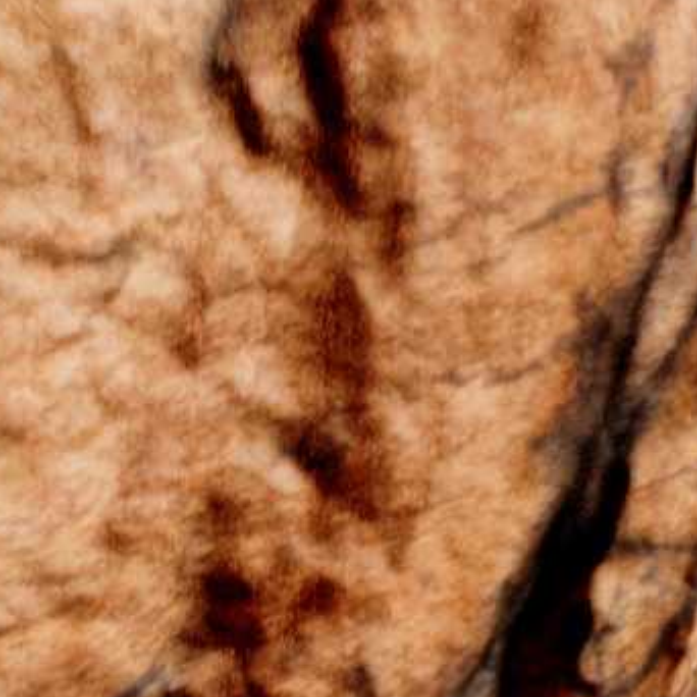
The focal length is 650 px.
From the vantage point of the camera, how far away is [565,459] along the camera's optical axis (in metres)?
4.39

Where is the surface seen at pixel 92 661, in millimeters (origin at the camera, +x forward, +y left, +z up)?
(3177, 1283, -1553)

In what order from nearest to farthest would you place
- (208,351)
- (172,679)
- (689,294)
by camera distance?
(208,351)
(172,679)
(689,294)

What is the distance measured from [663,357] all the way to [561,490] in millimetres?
1033

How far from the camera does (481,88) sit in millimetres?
3144

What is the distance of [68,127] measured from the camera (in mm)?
2126

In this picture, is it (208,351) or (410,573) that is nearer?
(208,351)

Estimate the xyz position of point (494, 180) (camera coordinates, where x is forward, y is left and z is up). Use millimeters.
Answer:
(3368, -695, 845)

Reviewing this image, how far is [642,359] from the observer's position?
4383 millimetres

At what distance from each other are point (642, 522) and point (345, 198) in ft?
11.1

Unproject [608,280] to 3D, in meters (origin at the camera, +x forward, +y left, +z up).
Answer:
(3.99, -1.43, 0.40)

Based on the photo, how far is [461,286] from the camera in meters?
3.51

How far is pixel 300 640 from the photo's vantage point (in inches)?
154

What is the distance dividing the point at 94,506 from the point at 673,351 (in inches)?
142

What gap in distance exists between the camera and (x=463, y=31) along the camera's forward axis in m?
2.99

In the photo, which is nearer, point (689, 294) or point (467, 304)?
point (467, 304)

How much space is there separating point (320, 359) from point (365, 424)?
496 millimetres

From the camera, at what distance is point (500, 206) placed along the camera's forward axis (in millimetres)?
3445

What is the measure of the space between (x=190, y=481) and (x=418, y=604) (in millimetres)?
1864

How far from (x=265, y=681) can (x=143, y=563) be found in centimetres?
129

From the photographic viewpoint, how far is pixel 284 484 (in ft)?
11.3

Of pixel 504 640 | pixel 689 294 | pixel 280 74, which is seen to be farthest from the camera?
pixel 504 640
